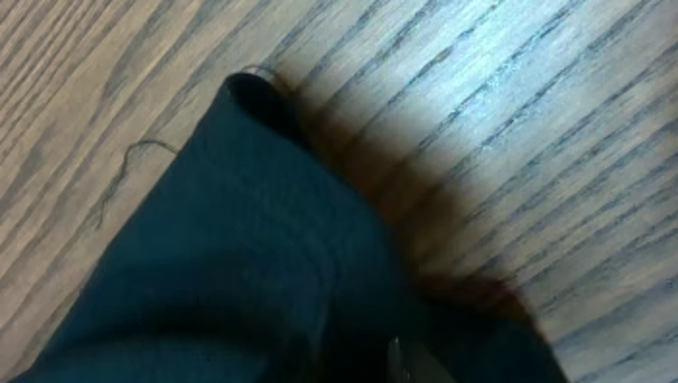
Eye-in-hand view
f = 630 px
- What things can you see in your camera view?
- I can see a dark bluish cloth with loose threads on a wood-grain surface.
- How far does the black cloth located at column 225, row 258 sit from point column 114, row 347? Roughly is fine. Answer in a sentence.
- In the real scene, point column 114, row 347 and the black cloth located at column 225, row 258 are separated by 2 in, point to point.
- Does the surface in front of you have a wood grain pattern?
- Yes, the surface shows a clear wood grain pattern.
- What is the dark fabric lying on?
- A wood-grain surface.
